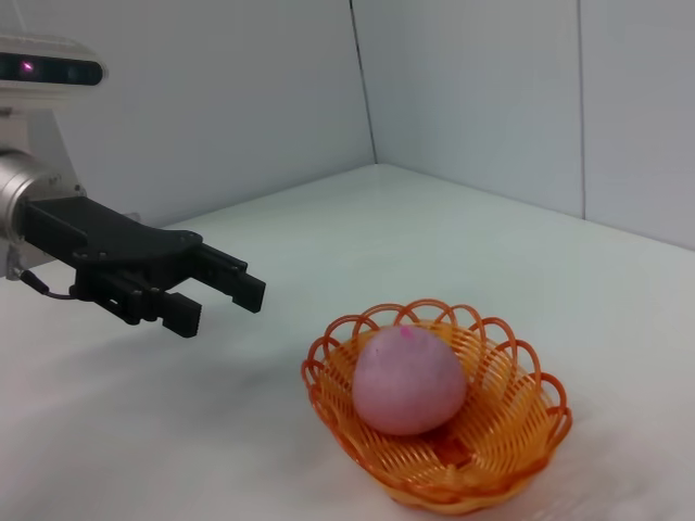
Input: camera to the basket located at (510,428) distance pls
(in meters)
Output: Its depth is about 0.36 meters.
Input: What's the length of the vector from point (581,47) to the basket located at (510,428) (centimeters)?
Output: My estimate is 36 centimeters.
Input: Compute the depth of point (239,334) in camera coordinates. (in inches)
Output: Around 21 inches.
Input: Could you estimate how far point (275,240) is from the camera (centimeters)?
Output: The camera is 74 centimeters from point (275,240).
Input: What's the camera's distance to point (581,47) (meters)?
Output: I'd say 0.57 meters.
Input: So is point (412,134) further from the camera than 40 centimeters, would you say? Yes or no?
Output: yes
